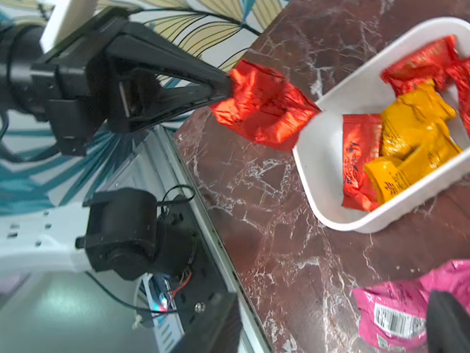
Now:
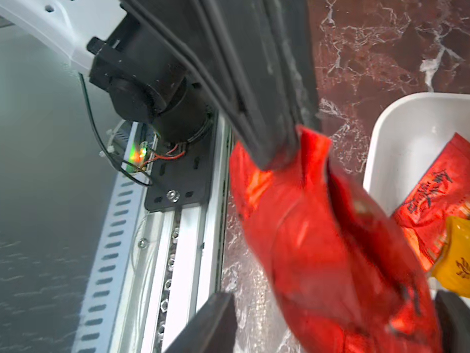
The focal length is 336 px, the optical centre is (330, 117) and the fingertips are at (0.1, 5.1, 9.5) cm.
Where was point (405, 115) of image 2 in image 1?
[314, 129]
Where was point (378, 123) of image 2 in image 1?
[296, 150]
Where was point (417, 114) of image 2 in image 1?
[319, 122]
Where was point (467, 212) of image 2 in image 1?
[377, 155]
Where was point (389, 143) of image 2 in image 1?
[316, 156]
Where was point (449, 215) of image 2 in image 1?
[368, 165]
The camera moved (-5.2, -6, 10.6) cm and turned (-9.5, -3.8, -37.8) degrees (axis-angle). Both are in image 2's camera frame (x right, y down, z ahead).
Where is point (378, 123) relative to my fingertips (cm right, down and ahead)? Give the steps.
Same point in image 1: (296, 150)
Lens distortion: small
Without the rotation = (296, 150) rotated by (9.5, 3.8, 37.8) degrees = (322, 77)
Shift in x = 322 - 378 = -56 px
Pixels from centre = 322 - 330 = -8 px
Depth = (focal length * move right - pixels from centre * move ahead) / shift = (336 * (-5.2) - (-8) * 10.6) / (-56) = (-1747.2 - (-84.8)) / (-56) = -1662.4 / (-56) = 29.7 cm
Right of the camera = (x - centre x) * depth / focal length = (378 - 330) * 29.7 / 336 = 4.2 cm
Down from the camera = (y - centre y) * depth / focal length = (123 - 117) * 29.7 / 336 = 0.5 cm
From the fingertips = (right, down, depth) - fingertips = (4.2, 0.5, 29.7) - (0.1, 5.1, 9.5) = (4.1, -4.6, 20.2) cm
Is that point where the fingertips would close? no
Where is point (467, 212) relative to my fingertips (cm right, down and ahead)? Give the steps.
Same point in image 1: (377, 155)
Lens distortion: small
Without the rotation = (377, 155) rotated by (9.5, 3.8, 37.8) degrees = (382, 131)
Shift in x = 382 - 467 = -85 px
Pixels from centre = 382 - 330 = 52 px
Depth = (focal length * move right - pixels from centre * move ahead) / shift = (336 * (-5.2) - 52 * 10.6) / (-85) = (-1747.2 - 551.2) / (-85) = -2298.4 / (-85) = 27.0 cm
Right of the camera: about 11.1 cm
Down from the camera: about 7.2 cm
From the fingertips = (right, down, depth) - fingertips = (11.1, 7.2, 27.0) - (0.1, 5.1, 9.5) = (11.0, 2.1, 17.5) cm
Is that point where the fingertips would close? no
